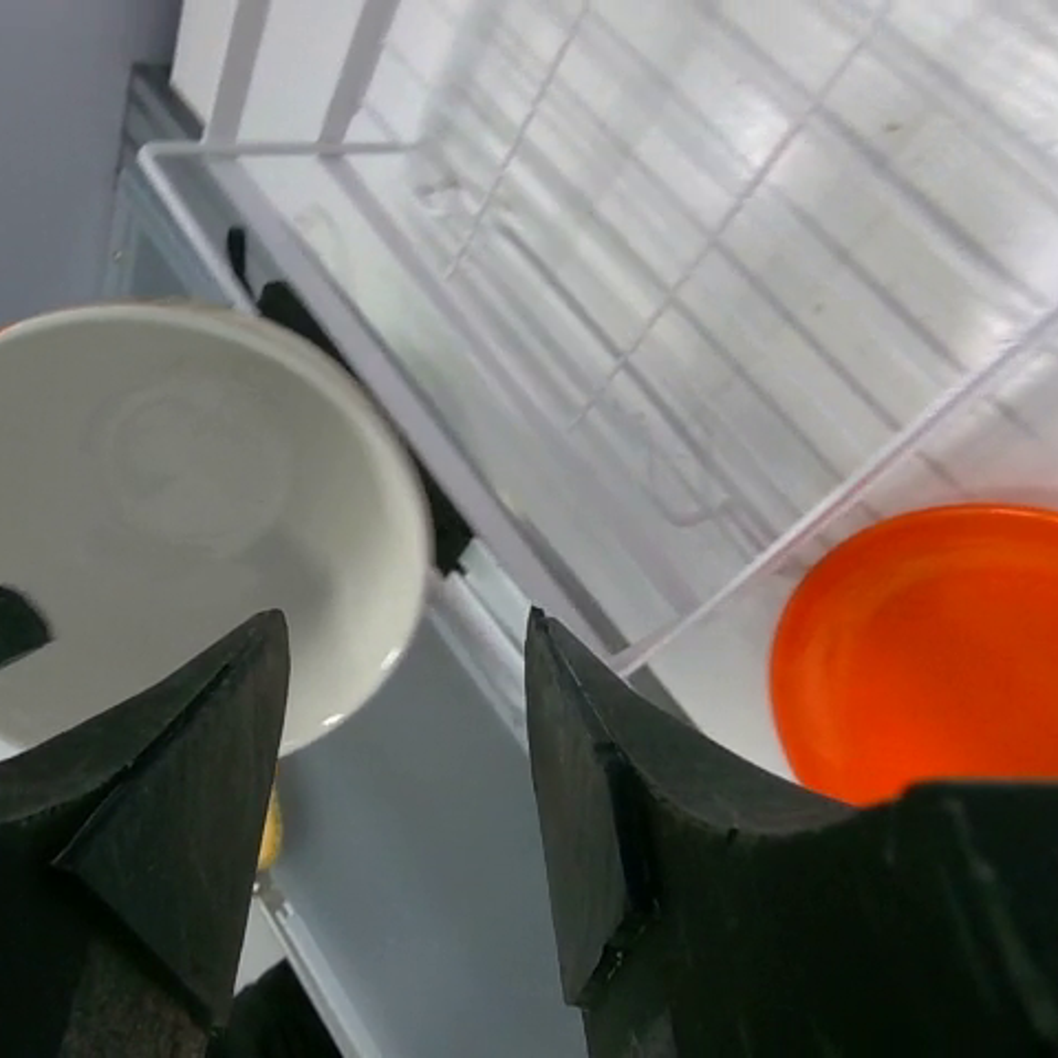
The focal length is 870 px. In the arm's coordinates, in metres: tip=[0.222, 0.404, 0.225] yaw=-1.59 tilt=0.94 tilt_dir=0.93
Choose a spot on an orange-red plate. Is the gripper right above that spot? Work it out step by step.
Orange-red plate: pixel (948, 644)
Where the gripper would land: (905, 418)
Gap right in the image: about 0.029 m
Gap up in the image: about -0.069 m
Image right, in the arm's axes = (cos(yaw), sin(yaw)) = (cos(-1.59), sin(-1.59)) = (-0.019, -1.000)
Image up, in the arm's axes = (-sin(yaw), cos(yaw)) = (1.000, -0.019)
Move = gap right * image right + gap up * image up = 0.029 * (-0.019, -1.000) + (-0.069) * (1.000, -0.019) = (-0.070, -0.028) m
Goal = tip + move = (0.222, 0.404) + (-0.070, -0.028) = (0.152, 0.376) m
Distance to move = sqrt((-0.070)^2 + (-0.028)^2) = 0.075 m
Lined up (within 0.02 m)? 0.075 >= 0.02, so no
